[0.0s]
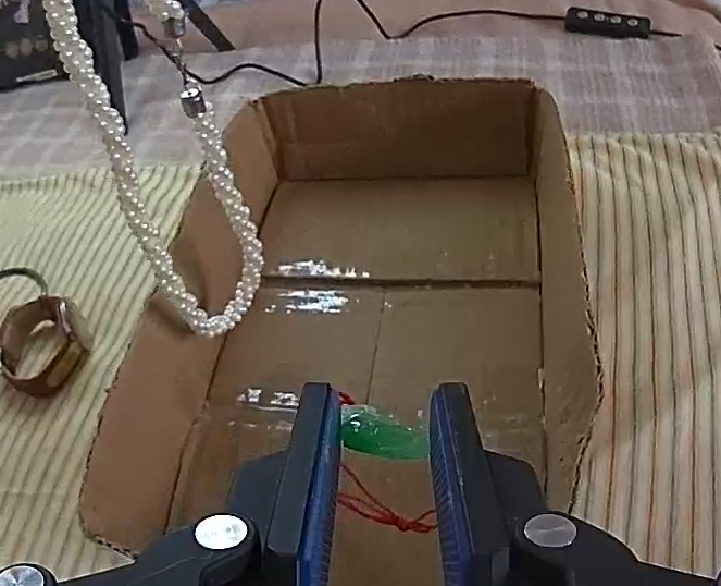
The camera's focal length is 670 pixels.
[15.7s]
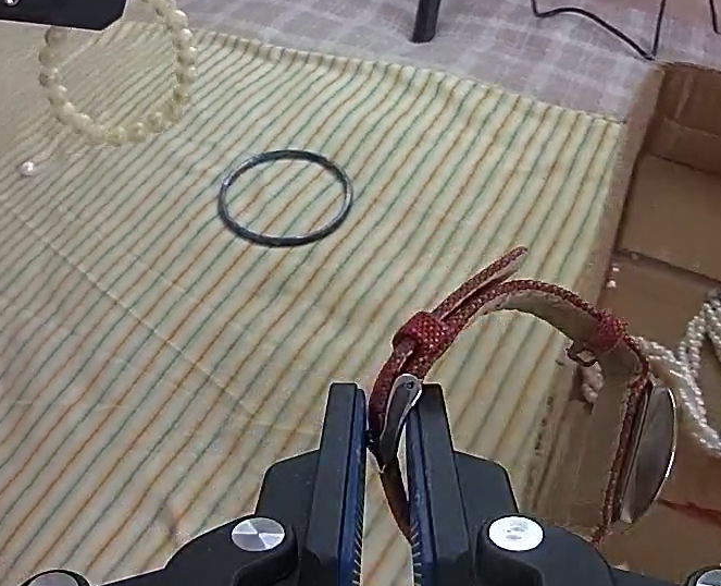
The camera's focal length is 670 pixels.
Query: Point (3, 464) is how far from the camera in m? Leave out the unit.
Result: 0.259
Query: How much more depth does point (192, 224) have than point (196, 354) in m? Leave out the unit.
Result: 0.046
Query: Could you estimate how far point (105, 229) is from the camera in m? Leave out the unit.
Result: 0.336
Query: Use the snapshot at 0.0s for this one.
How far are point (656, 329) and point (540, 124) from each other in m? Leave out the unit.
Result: 0.122
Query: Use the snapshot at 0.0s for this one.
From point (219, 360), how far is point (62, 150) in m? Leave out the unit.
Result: 0.274
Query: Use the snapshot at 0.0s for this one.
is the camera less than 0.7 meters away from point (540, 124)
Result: yes
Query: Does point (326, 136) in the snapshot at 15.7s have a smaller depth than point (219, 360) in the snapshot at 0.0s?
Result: no
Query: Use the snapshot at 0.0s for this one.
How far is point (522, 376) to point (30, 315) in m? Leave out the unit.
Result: 0.269
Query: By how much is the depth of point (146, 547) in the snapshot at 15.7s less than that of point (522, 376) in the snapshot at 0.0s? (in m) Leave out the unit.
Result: 0.048
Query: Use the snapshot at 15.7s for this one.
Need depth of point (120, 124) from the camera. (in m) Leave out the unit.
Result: 0.389
